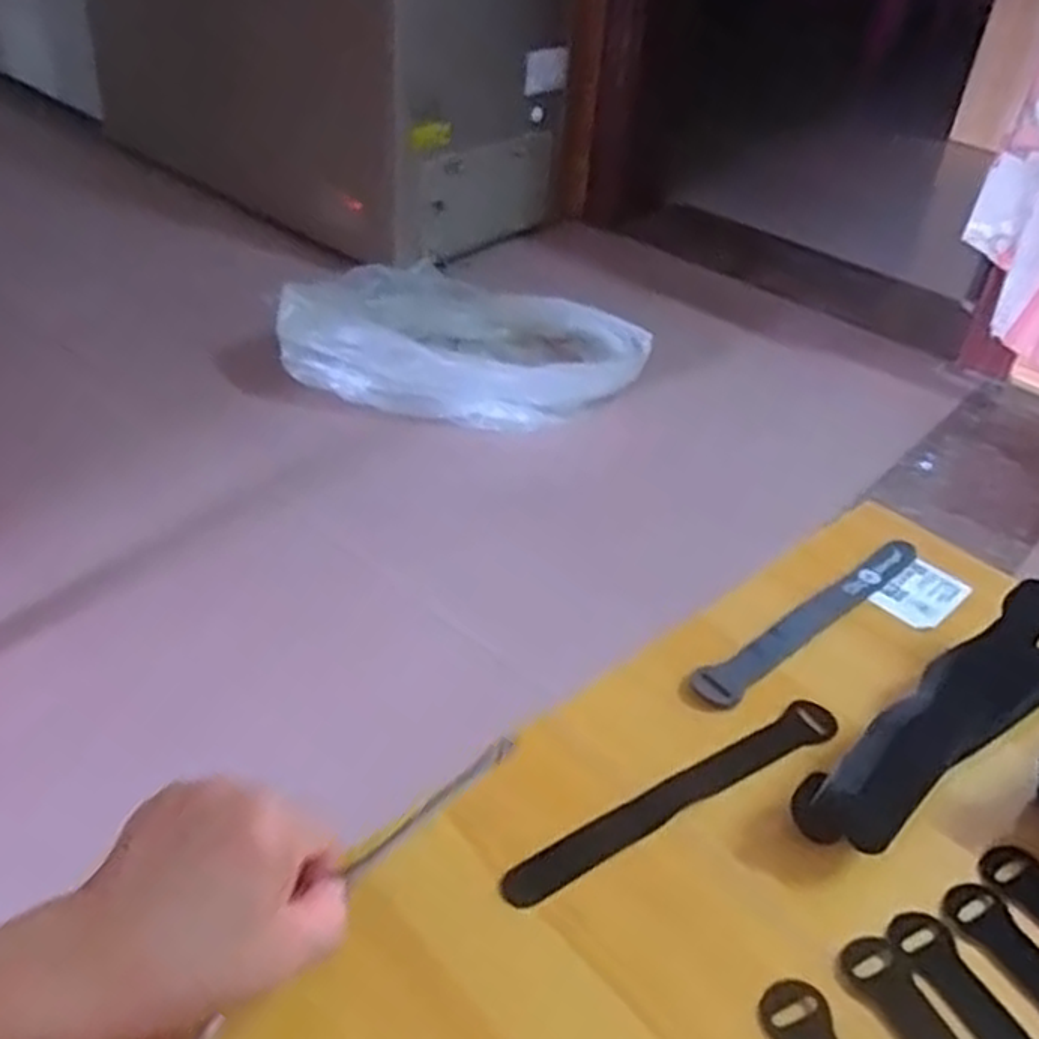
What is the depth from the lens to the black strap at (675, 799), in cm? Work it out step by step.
Edge pixels: (501, 896), (829, 711)
Physical size across the line of sight ≈ 18.1 cm
Apparent size = sqrt((829 - 501)^2 + (896 - 711)^2) = 377 px
Focal length ≈ 980 px
Depth = focal length * physical size / apparent size = 980 * 18.1 / 377 = 47.1 cm
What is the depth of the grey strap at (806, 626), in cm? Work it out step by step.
Edge pixels: (698, 699), (915, 554)
Physical size across the line of sight ≈ 15.1 cm
Apparent size = sqrt((915 - 698)^2 + (699 - 554)^2) = 261 px
Depth = focal length * physical size / apparent size = 980 * 15.1 / 261 = 56.7 cm
